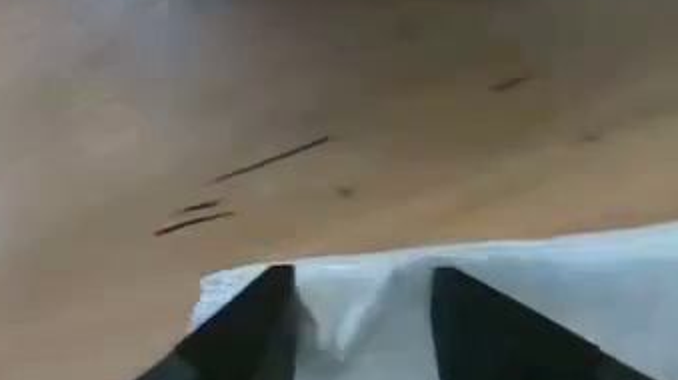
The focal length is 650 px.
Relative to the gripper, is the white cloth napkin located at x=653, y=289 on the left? No
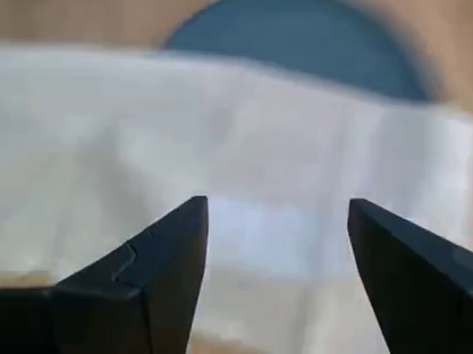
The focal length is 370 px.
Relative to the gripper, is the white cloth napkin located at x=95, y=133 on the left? Yes
